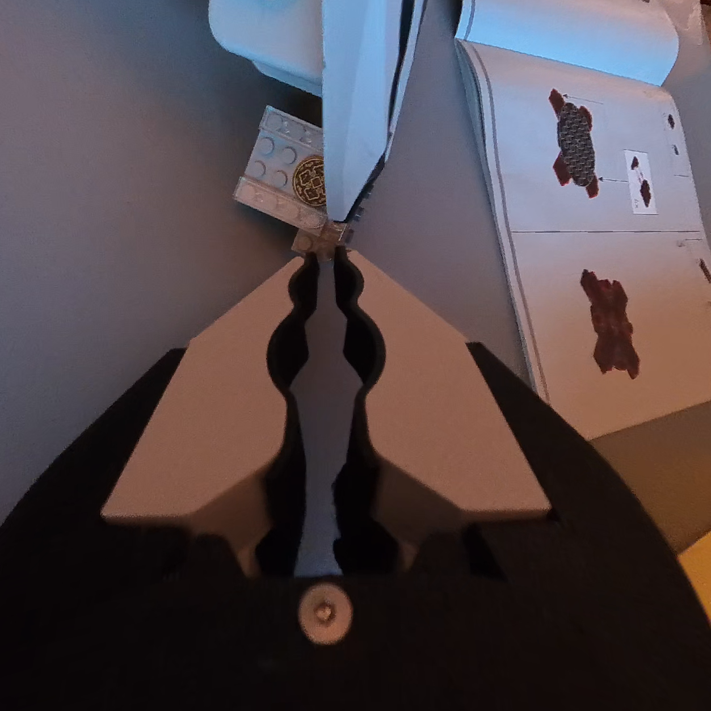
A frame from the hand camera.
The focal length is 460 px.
What depth does the camera see pixel (294, 582) at? Round it. Write numbers in words.

Six centimetres.

Straight-line distance, pixel (248, 461) to pixel (255, 328)? Round it. Write numbers in words.

Four centimetres.

I want the one farther from the camera, pixel (491, 228) or pixel (698, 518).

Pixel (698, 518).

Is it more than 5.6 centimetres from the camera to pixel (255, 328)? Write 1 for yes and 0 for no.

1

